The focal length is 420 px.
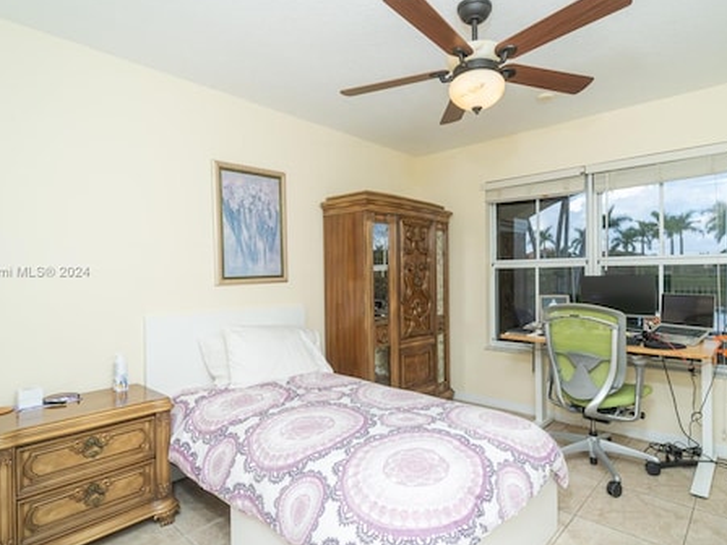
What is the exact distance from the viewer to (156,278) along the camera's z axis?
9.01ft

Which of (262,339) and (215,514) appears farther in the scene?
(262,339)

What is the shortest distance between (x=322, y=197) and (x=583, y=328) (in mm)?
2285

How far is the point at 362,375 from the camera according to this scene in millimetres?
3330

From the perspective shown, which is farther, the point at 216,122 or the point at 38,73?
the point at 216,122

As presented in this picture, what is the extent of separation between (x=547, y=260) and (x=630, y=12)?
2118mm

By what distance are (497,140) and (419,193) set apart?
1.02 metres

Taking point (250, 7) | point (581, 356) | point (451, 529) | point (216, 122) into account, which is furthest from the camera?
point (216, 122)

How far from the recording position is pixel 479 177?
4.01 meters

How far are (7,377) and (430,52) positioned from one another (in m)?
2.77

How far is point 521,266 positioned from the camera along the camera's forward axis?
3.83 m

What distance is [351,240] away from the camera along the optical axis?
341 centimetres

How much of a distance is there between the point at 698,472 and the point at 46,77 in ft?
14.4

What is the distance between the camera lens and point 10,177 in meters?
2.27

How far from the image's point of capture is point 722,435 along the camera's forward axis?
272 centimetres

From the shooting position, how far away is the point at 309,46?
2362 mm

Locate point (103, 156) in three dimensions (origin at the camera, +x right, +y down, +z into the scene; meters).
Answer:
(-1.46, -0.66, 2.55)

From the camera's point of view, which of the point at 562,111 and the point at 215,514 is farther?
the point at 562,111

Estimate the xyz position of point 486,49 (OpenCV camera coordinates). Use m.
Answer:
(0.52, -0.93, 1.71)

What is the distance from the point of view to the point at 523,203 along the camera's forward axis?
12.6 ft

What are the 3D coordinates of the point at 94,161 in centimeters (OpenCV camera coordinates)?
(-149, -63, 252)

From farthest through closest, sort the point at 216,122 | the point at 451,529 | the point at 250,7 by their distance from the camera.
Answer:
the point at 216,122
the point at 250,7
the point at 451,529

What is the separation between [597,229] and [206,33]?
121 inches
